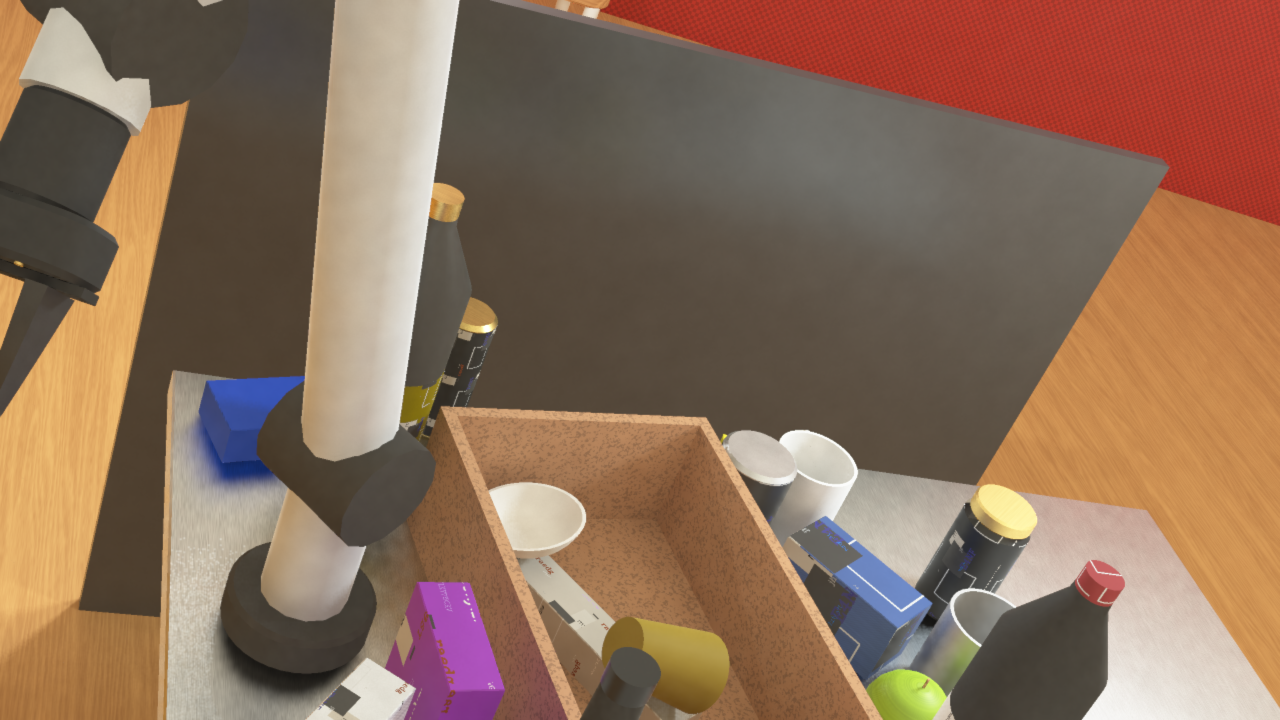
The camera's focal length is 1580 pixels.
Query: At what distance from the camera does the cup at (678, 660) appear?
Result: 119 cm
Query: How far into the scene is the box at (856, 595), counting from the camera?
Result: 140 cm
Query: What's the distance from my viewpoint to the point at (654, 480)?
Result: 146 cm
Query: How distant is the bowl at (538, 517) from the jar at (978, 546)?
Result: 42 cm
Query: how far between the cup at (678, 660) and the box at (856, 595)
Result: 27 cm
